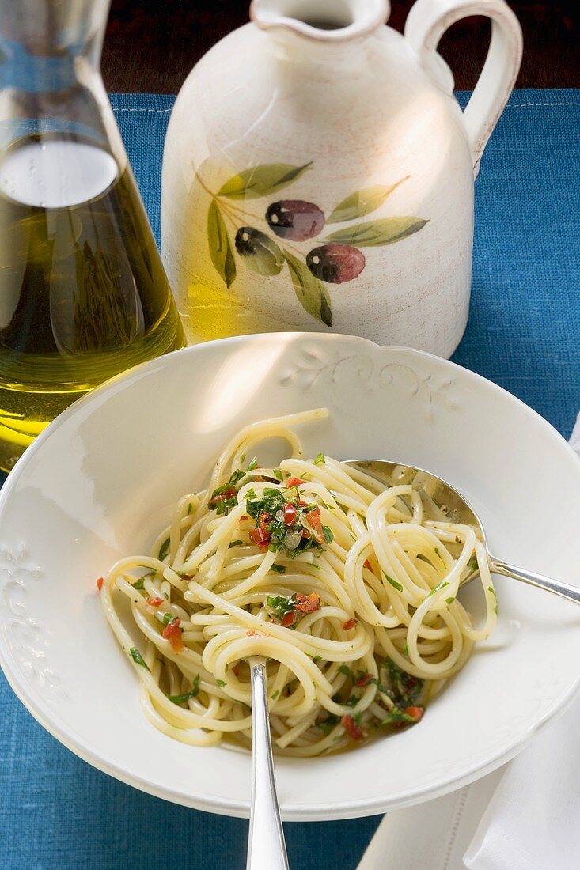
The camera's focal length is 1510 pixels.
Could a parallel gripper set to 0.08 meters close around the spaghetti? (yes/no)
no

